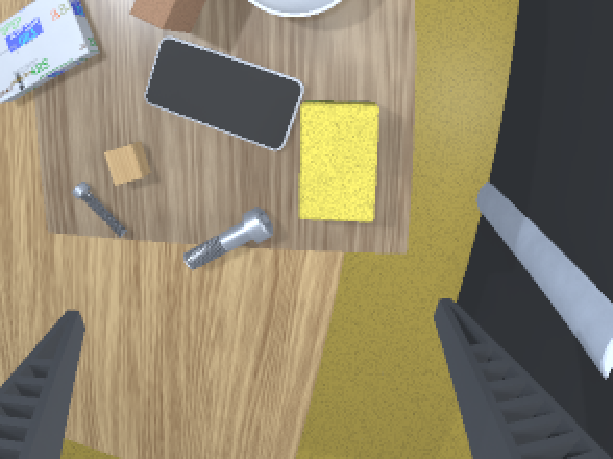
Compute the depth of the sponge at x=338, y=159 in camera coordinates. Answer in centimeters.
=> 42.2
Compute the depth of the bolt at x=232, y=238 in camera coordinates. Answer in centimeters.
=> 46.8
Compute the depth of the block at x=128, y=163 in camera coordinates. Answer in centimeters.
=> 45.5
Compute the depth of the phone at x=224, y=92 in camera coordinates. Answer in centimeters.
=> 44.0
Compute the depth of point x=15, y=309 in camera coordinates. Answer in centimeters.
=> 55.7
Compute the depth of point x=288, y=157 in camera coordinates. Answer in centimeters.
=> 46.4
